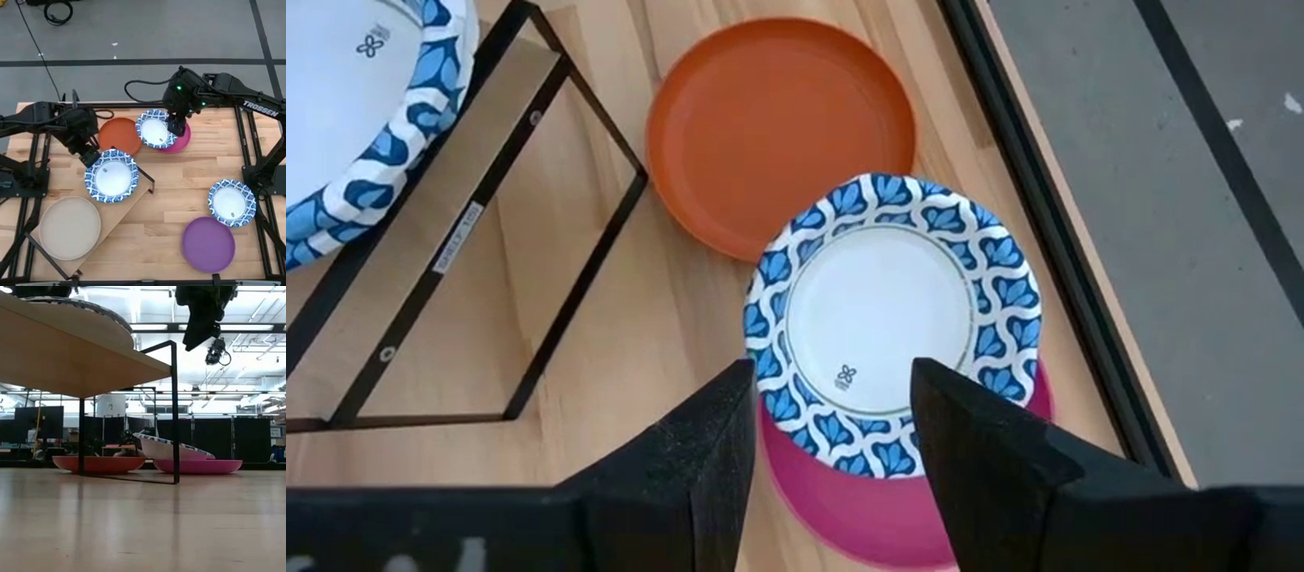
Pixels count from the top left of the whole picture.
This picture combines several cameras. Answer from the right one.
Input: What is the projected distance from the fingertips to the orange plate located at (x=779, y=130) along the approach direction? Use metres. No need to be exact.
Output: 0.32m more.
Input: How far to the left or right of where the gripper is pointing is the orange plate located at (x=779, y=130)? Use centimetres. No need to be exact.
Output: That's 2cm left.
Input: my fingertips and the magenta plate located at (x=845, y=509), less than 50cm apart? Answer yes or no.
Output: Yes
